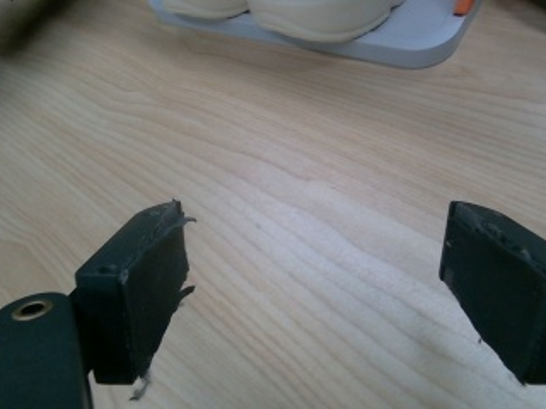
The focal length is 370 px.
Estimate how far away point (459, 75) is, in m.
0.193
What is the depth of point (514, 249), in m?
0.073
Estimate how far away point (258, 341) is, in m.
0.154
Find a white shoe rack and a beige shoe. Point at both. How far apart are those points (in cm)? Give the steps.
White shoe rack: at (413, 40), depth ≈ 19.8 cm
Beige shoe: at (313, 21), depth ≈ 19.5 cm
Gap across the image ≈ 5.5 cm
Depth gap = 19.8 − 19.5 = 0.3 cm
Distance = √(gap across the image² + depth gap²) = √(5.5² + 0.3²) = 5.5 cm
